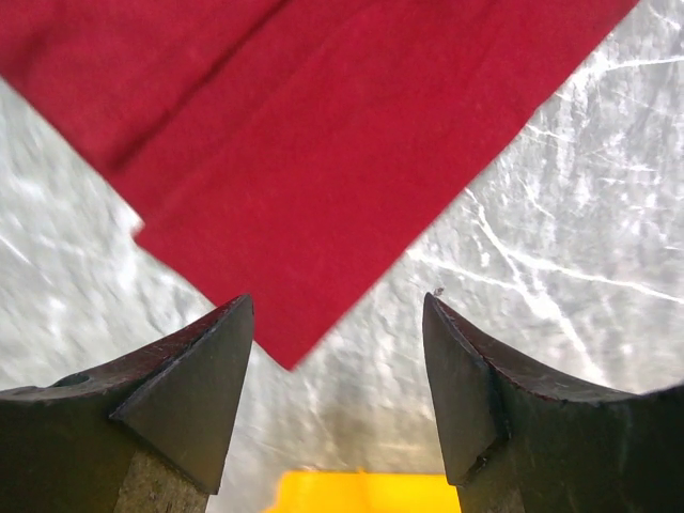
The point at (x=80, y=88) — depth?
22.3 centimetres
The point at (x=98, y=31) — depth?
22.0 centimetres
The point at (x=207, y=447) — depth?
10.6 centimetres
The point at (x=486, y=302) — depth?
26.8 centimetres
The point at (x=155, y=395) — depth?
7.8 centimetres
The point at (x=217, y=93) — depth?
23.3 centimetres
